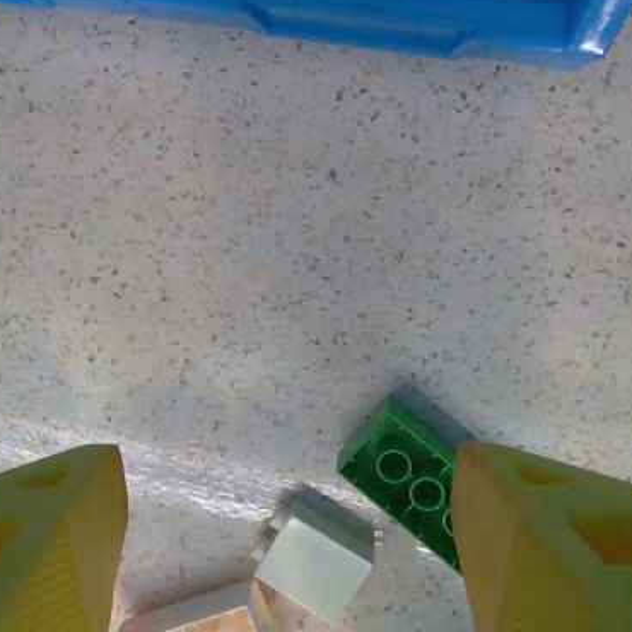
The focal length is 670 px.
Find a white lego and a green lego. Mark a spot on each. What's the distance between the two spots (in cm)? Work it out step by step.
White lego: pixel (315, 564), depth ≈ 26.5 cm
Green lego: pixel (412, 479), depth ≈ 25.5 cm
Gap in the image plane ≈ 5.3 cm
Depth gap = 26.5 - 25.5 = 1.0 cm
Straight-line distance = √(gap in the image plane² + depth gap²) = √(5.3² + 1.0²) = 5.4 cm
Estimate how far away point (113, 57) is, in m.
0.28
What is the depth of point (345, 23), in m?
0.22
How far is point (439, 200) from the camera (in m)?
0.26
